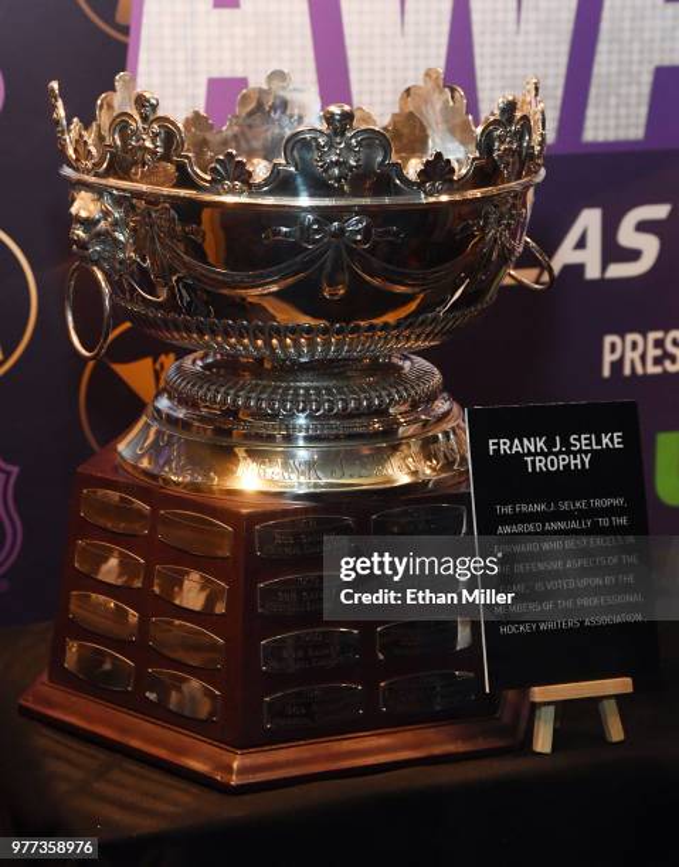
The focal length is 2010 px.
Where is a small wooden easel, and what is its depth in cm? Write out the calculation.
Location: (579, 692)
Opposite edges: (535, 717), (632, 690)
Size in pixels = √((632 − 535)² + (717 − 690)²) = 101 px
True size ≈ 7.7 cm
Distance = focal length × true size / size in pixels = 2010 × 7.7 / 101 = 153.2 cm
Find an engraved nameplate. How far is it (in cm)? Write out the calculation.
Location: (299, 536)
Opposite edges: (255, 544), (353, 524)
Size in pixels = √((353 − 255)² + (544 − 524)²) = 100 px
True size ≈ 7.4 cm
Distance = focal length × true size / size in pixels = 2010 × 7.4 / 100 = 148.7 cm
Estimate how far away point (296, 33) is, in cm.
184.6
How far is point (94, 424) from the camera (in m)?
1.935
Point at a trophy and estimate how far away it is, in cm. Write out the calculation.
Location: (282, 421)
Opposite edges: (231, 784), (316, 104)
Size in pixels = √((316 − 231)² + (784 − 104)²) = 685 px
True size ≈ 51.4 cm
Distance = focal length × true size / size in pixels = 2010 × 51.4 / 685 = 150.8 cm
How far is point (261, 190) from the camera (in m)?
1.422
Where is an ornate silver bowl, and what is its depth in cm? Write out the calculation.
Location: (301, 274)
Opposite edges: (71, 329), (526, 218)
Size in pixels = √((526 − 71)² + (329 − 218)²) = 468 px
True size ≈ 34.7 cm
Distance = focal length × true size / size in pixels = 2010 × 34.7 / 468 = 149.0 cm
